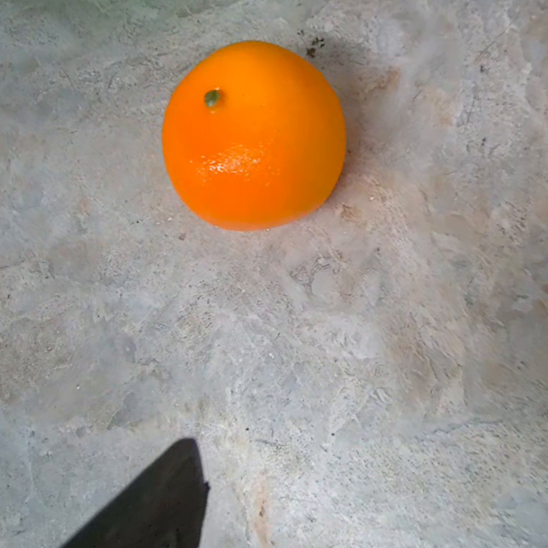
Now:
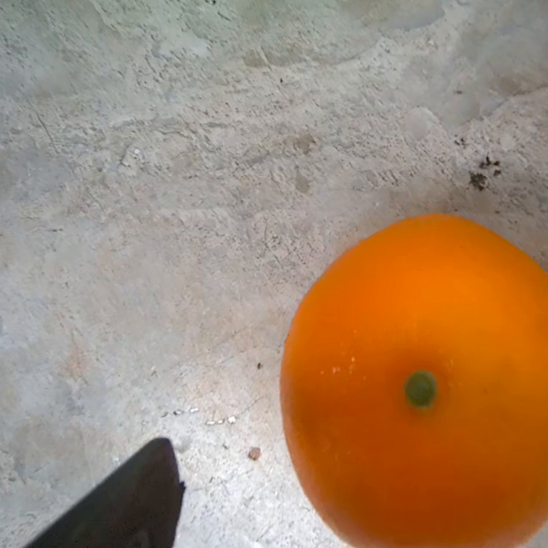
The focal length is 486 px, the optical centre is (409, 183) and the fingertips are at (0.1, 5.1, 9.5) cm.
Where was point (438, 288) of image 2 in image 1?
[227, 58]
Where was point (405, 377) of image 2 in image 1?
[206, 97]
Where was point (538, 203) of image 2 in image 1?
[347, 57]
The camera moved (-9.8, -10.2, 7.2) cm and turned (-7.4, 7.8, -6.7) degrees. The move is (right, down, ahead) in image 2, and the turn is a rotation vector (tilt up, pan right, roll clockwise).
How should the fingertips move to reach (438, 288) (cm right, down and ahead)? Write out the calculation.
In image 1: (227, 58)
Lens distortion: small
With the camera's turn undone = (227, 58) rotated by (7.4, -7.8, 6.7) degrees = (158, -49)
Parallax in y = -49 - 288 = -337 px
Pixels from centre = -49 - 183 = -232 px
Depth = (focal length * move down - pixels from centre * move ahead) / parallax = (486 * (-10.2) - (-232) * 7.2) / (-337) = (-4957.2 - (-1670.4)) / (-337) = -3286.8 / (-337) = 9.8 cm
Right of the camera = (x - centre x) * depth / focal length = (438 - 409) * 9.8 / 486 = 0.6 cm
Down from the camera = (y - centre y) * depth / focal length = (288 - 183) * 9.8 / 486 = 2.1 cm
From the fingertips = (right, down, depth) - fingertips = (0.6, 2.1, 9.8) - (0.1, 5.1, 9.5) = (0.5, -3.0, 0.3) cm
Is that point where the fingertips would close? no
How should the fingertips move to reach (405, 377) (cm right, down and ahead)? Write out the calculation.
In image 1: (206, 97)
Lens distortion: small
With the camera's turn undone = (206, 97) rotated by (7.4, -7.8, 6.7) degrees = (131, -8)
Parallax in y = -8 - 377 = -385 px
Pixels from centre = -8 - 183 = -191 px
Depth = (focal length * move down - pixels from centre * move ahead) / parallax = (486 * (-10.2) - (-191) * 7.2) / (-385) = (-4957.2 - (-1375.2)) / (-385) = -3582 / (-385) = 9.3 cm
Right of the camera ~ -0.1 cm
Down from the camera ~ 3.5 cm
From the fingertips = (right, down, depth) - fingertips = (-0.1, 3.5, 9.3) - (0.1, 5.1, 9.5) = (-0.2, -1.6, -0.2) cm
Is that point where the fingertips would close? maybe
